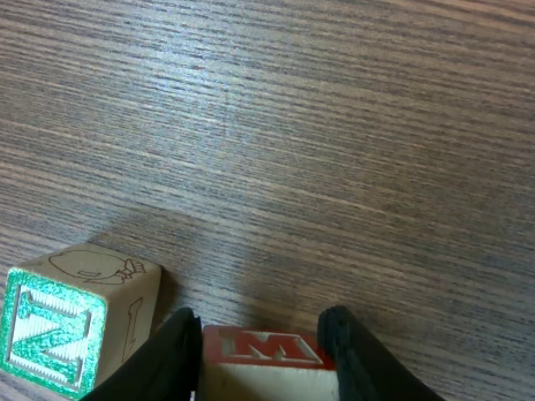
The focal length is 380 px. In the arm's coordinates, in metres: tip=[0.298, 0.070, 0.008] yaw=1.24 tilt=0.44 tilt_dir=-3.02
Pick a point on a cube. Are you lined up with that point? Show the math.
Cube: at (82, 292)
Where the gripper would land: (259, 326)
Error right in the picture ≈ -0.042 m
Error up in the picture ≈ 0.010 m
Picture right, in the arm's axes = (cos(yaw), sin(yaw)) = (cos(1.24), sin(1.24)) = (0.325, 0.946)
Picture up, in the arm's axes = (-sin(yaw), cos(yaw)) = (-0.946, 0.325)
Move = error right × picture right + error up × picture up = -0.042 × (0.325, 0.946) + 0.010 × (-0.946, 0.325) = (-0.023, -0.036) m
New position = tip + move = (0.298, 0.070) + (-0.023, -0.036) = (0.275, 0.034) m
Distance to move = √((-0.023)² + (-0.036)²) = 0.043 m
Lined up (within 0.02 m)? 0.043 ≥ 0.02, so no
